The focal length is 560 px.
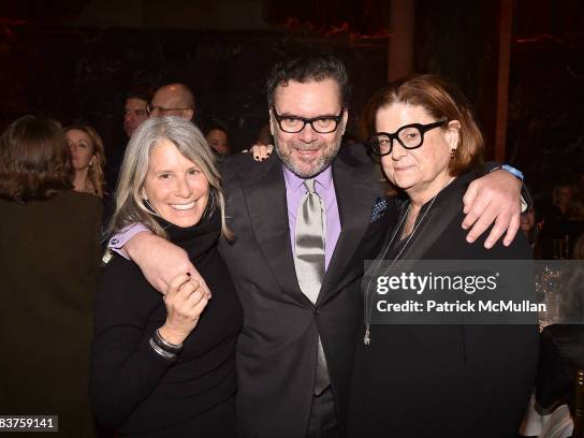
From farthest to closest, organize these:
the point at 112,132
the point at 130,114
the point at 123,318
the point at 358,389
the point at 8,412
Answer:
the point at 112,132 > the point at 130,114 > the point at 8,412 > the point at 358,389 > the point at 123,318

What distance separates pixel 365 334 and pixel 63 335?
137 centimetres

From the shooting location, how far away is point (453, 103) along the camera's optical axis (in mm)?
1582

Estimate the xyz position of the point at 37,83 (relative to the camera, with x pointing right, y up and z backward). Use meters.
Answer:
(-2.93, 1.56, -6.51)

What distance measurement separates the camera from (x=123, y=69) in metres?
6.41

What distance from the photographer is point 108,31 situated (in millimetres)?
6409

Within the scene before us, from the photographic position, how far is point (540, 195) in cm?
643

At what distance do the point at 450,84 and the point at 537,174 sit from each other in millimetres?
5324

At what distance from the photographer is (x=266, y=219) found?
1.84m

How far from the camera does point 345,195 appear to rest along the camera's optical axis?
1906 mm

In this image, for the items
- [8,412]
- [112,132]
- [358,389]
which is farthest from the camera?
[112,132]

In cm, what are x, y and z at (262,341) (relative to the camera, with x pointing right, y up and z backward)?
(-10, -40, -181)

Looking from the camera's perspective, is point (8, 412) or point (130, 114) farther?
point (130, 114)

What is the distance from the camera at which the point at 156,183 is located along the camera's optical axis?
1.60m

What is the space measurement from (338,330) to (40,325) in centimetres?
130

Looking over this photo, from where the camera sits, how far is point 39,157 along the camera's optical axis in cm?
234

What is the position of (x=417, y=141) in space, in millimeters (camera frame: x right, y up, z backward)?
(356, 221, -1584)

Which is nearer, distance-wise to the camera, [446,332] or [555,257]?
[446,332]

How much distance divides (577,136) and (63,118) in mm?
5865

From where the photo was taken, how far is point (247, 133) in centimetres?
661

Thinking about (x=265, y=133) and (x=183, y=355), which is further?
(x=265, y=133)

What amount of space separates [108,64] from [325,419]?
5597 mm

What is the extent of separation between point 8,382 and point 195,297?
57.6 inches
